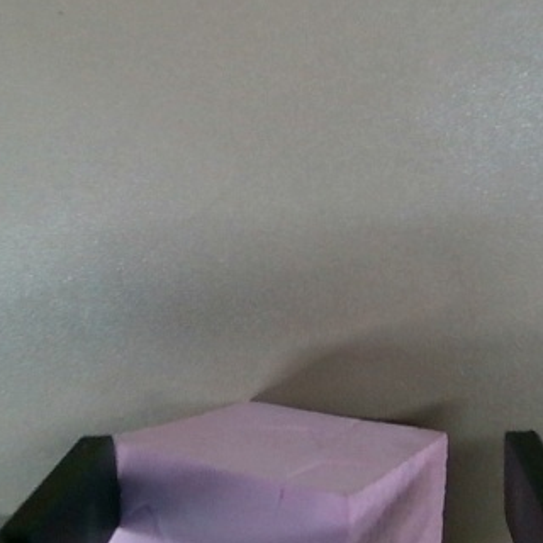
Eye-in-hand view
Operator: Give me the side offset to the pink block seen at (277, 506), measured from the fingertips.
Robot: 0.5 centimeters left.
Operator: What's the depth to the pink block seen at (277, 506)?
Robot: ~12.8 centimeters.
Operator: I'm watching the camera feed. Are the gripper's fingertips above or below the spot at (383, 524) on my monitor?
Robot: Above.
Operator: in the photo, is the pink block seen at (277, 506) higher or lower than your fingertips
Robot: Lower.
